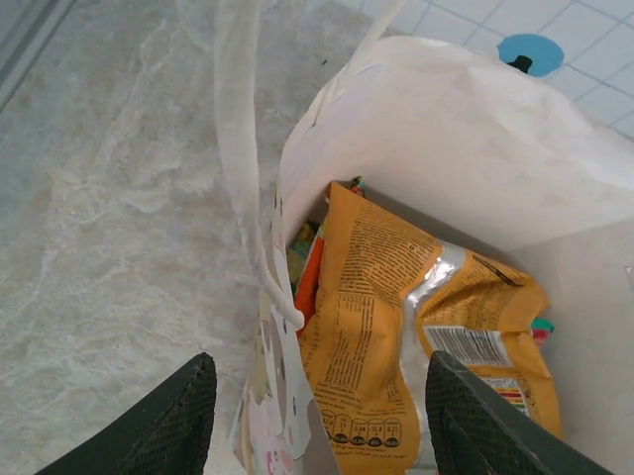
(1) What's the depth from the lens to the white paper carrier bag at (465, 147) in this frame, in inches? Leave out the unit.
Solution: 7.6
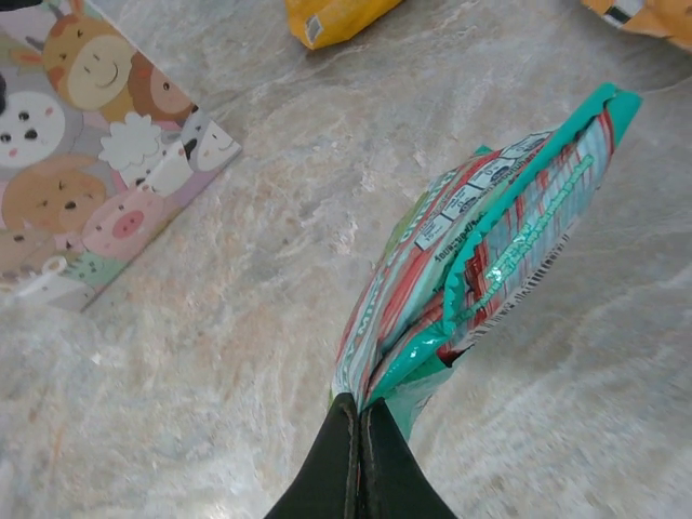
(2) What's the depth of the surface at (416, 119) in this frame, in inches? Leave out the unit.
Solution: 12.5
